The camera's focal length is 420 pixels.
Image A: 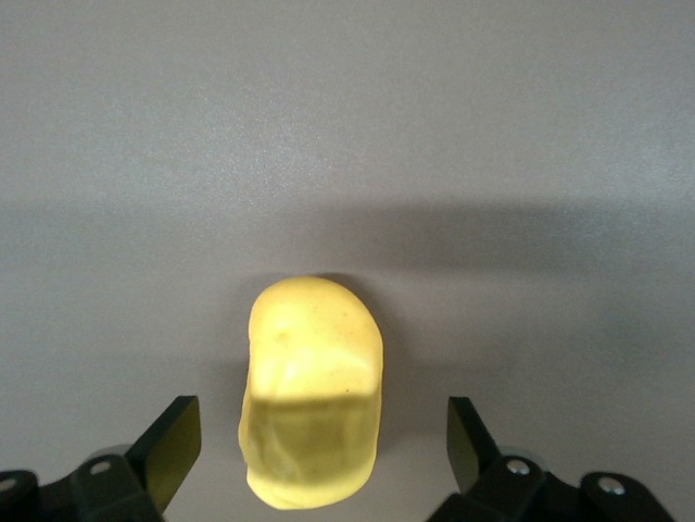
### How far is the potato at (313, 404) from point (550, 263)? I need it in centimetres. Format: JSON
{"result_cm": 11.1}

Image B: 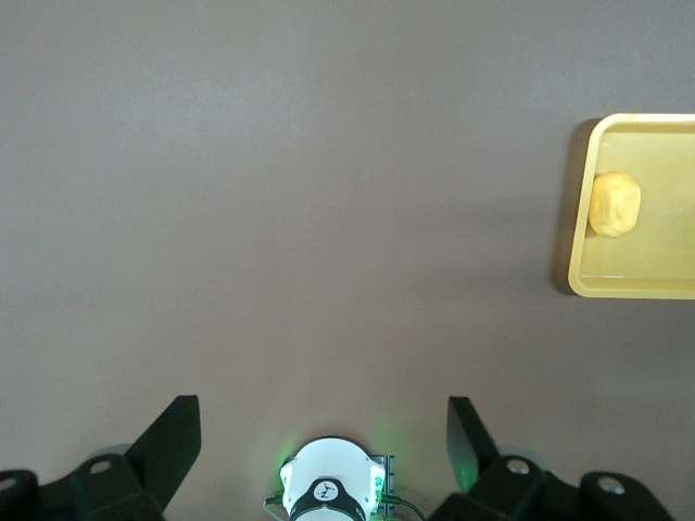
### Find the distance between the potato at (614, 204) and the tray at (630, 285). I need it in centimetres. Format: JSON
{"result_cm": 14.2}

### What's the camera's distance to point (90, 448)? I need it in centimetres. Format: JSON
{"result_cm": 76.5}

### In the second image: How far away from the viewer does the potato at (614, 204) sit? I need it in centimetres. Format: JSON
{"result_cm": 57.6}

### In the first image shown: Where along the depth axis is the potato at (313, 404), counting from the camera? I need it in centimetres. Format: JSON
{"result_cm": 14.6}

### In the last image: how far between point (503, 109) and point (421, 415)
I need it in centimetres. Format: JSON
{"result_cm": 50.1}

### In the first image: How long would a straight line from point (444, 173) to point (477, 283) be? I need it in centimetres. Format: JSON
{"result_cm": 4.8}

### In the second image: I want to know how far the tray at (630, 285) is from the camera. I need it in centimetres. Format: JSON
{"result_cm": 63.3}

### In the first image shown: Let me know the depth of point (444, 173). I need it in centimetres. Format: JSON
{"result_cm": 17.1}

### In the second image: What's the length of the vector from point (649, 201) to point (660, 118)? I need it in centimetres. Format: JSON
{"result_cm": 11.7}

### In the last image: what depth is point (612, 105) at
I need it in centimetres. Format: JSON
{"result_cm": 57.8}

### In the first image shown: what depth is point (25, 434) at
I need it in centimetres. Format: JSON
{"result_cm": 20.0}

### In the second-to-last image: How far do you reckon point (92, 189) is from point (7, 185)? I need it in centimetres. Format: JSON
{"result_cm": 3.9}

